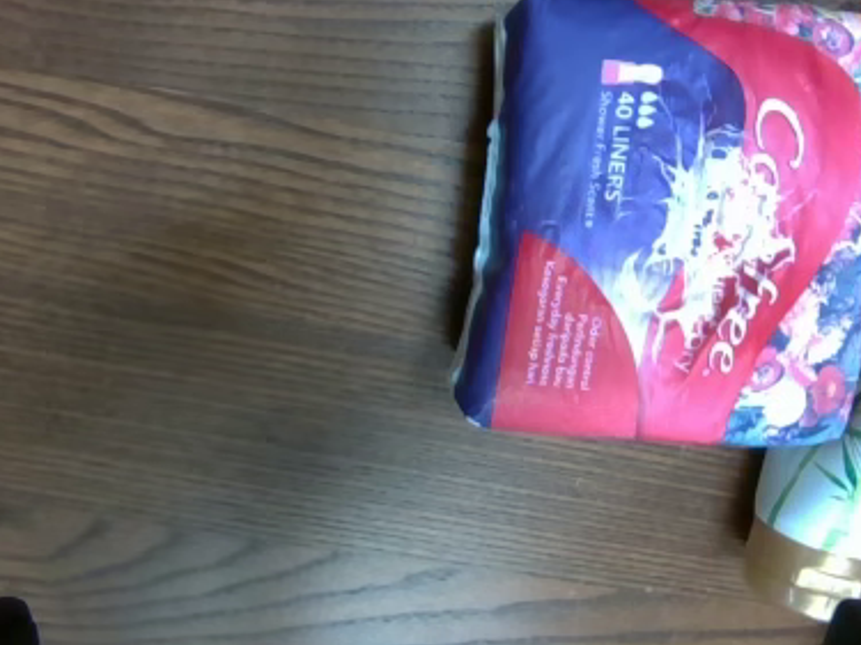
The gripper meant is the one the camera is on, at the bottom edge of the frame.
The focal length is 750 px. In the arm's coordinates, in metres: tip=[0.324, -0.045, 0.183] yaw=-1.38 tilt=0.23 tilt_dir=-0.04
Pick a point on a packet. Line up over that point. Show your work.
Packet: pixel (706, 125)
Spot straight below the gripper: (387, 349)
Error right in the picture ≈ 0.089 m
Error up in the picture ≈ 0.076 m
Picture right, in the arm's axes = (cos(yaw), sin(yaw)) = (cos(-1.38), sin(-1.38)) = (0.190, -0.982)
Picture up, in the arm's axes = (-sin(yaw), cos(yaw)) = (0.982, 0.190)
Move = error right × picture right + error up × picture up = 0.089 × (0.190, -0.982) + 0.076 × (0.982, 0.190) = (0.092, -0.073) m
Target = tip + move = (0.324, -0.045) + (0.092, -0.073) = (0.416, -0.118) m
Distance to move = √(0.092² + (-0.073)²) = 0.117 m
Lined up to begin with (within 0.02 m)? 0.117 ≥ 0.02, so no
